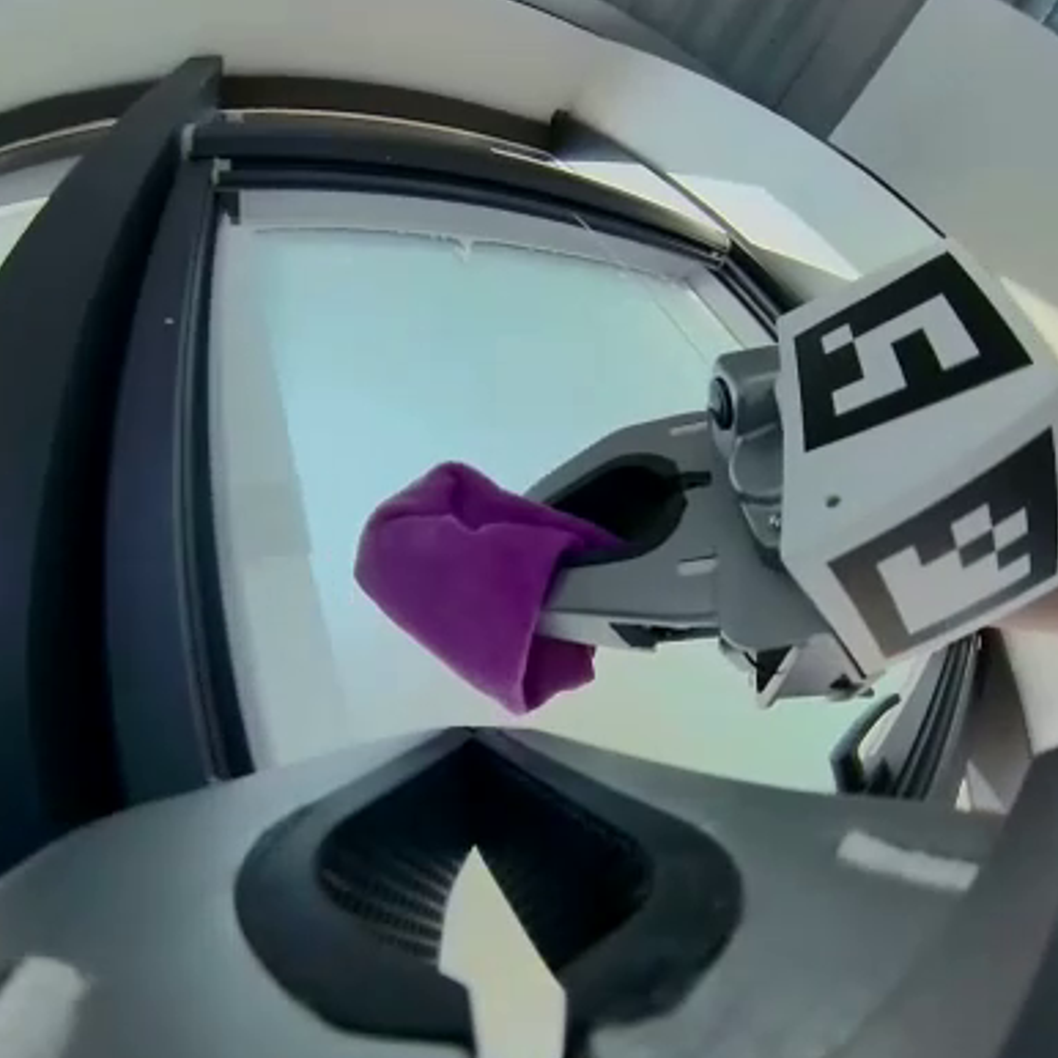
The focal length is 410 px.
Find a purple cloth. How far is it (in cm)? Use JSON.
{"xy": [467, 579], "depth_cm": 15.1}
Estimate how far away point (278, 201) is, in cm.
36.1
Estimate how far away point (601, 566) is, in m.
0.136
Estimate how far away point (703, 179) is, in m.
0.649
